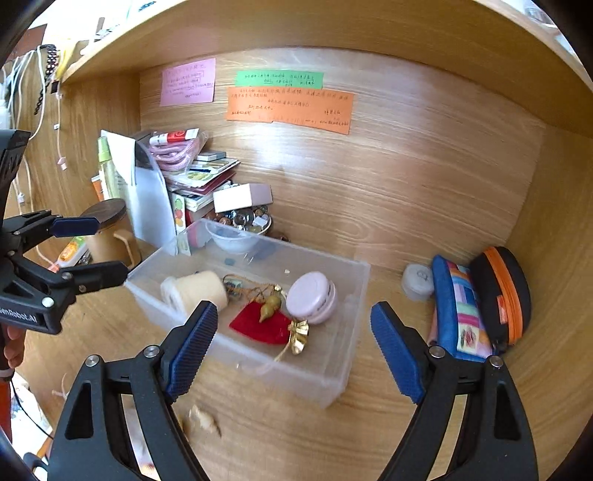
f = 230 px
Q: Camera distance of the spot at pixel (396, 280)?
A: approx. 365 millimeters
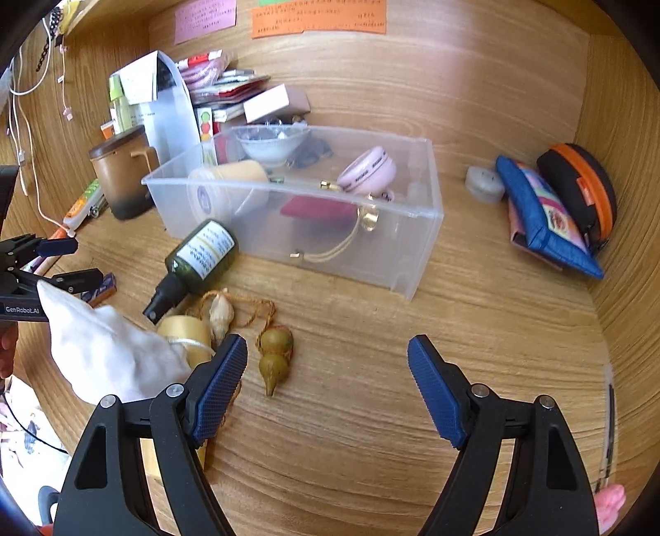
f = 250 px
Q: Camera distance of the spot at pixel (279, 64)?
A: approx. 294 millimeters
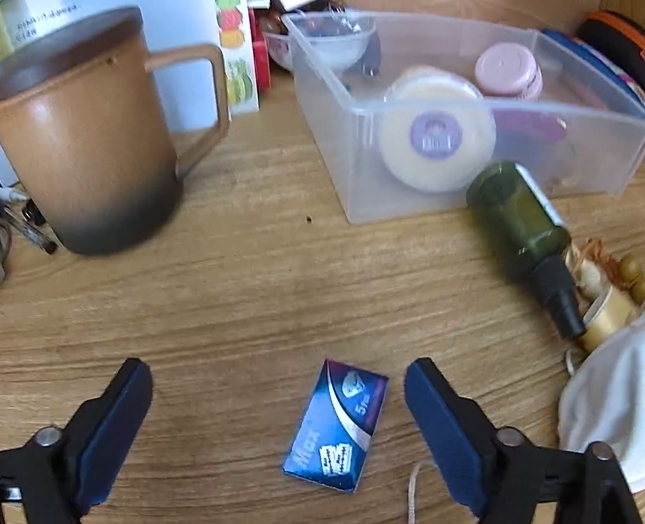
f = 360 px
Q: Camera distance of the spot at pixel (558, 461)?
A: approx. 61 millimeters
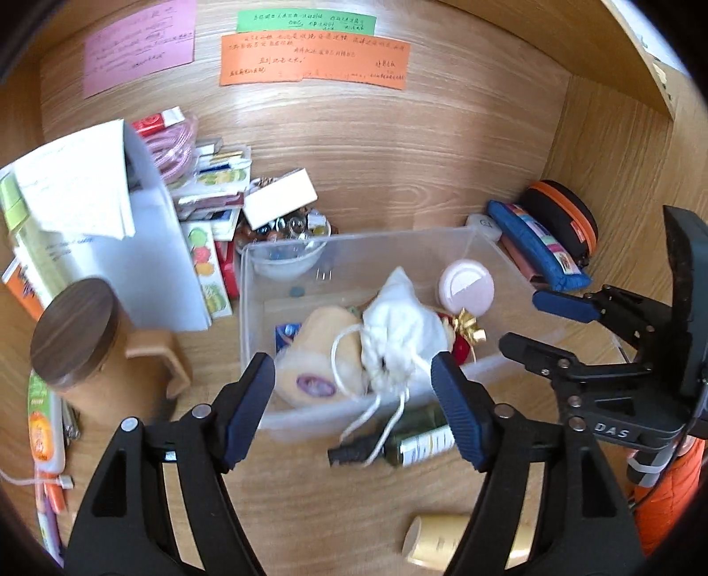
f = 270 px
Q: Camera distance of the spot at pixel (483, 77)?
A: approx. 257 millimeters
